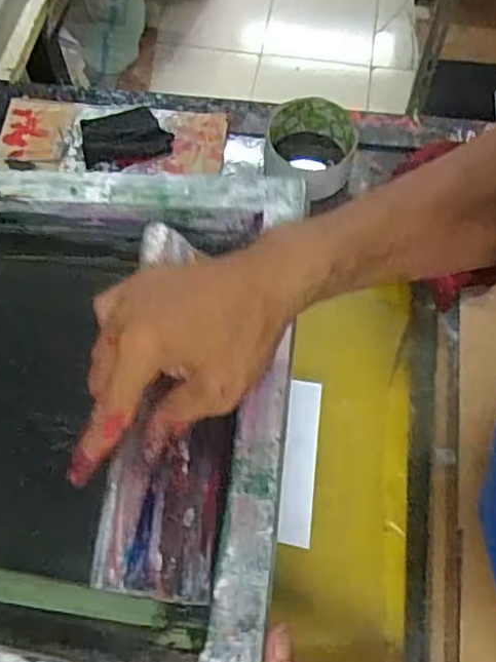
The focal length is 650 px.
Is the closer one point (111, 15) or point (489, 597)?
point (489, 597)

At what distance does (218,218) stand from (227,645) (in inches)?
11.09

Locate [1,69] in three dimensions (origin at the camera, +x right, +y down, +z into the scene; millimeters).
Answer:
(-285, -303, 725)

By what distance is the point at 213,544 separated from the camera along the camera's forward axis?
0.378 m

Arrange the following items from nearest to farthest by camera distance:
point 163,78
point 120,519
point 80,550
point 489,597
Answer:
point 120,519, point 80,550, point 489,597, point 163,78

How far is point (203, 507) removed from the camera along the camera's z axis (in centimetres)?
38.5

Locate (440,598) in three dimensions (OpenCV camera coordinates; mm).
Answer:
(132, 184, 471)

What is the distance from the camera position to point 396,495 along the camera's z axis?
54.3 centimetres

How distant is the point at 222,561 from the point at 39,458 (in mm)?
153

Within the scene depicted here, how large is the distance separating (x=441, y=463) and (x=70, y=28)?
1.115 metres

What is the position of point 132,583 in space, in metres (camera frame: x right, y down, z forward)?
(-0.057, 0.125, 0.330)

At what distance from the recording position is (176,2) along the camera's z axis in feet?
5.219

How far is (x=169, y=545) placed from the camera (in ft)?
1.189

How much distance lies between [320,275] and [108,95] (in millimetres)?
383

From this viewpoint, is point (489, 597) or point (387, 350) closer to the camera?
point (489, 597)

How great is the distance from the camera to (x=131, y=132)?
1.939 ft

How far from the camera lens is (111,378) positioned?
1.129 ft

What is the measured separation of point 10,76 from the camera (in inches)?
28.41

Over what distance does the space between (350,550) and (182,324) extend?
0.285 m

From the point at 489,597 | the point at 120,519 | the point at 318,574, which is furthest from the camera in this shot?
the point at 318,574

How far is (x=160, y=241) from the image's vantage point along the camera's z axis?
40.8 cm

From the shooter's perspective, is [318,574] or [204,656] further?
[318,574]

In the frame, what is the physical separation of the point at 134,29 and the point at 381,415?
1.230 meters
